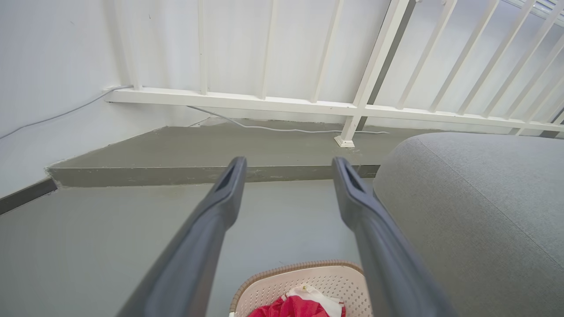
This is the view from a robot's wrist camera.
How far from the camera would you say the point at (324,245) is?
61.4 centimeters
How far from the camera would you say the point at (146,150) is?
70.0 centimeters
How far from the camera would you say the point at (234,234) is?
59.4 centimeters
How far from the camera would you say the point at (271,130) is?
94.4 centimeters
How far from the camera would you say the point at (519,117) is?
106.3 centimeters
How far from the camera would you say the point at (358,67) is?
99.2 centimeters
